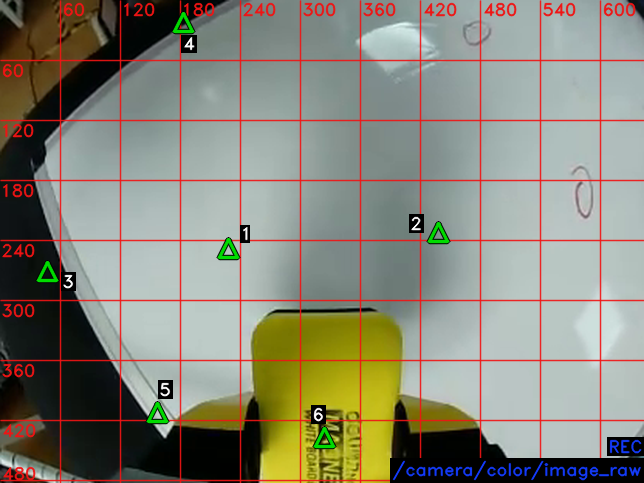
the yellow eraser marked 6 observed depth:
8.7 cm.
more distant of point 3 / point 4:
Point 4.
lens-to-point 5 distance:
17.8 cm.
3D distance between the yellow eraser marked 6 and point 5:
15.5 cm.
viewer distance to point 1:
19.3 cm.
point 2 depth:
19.5 cm.
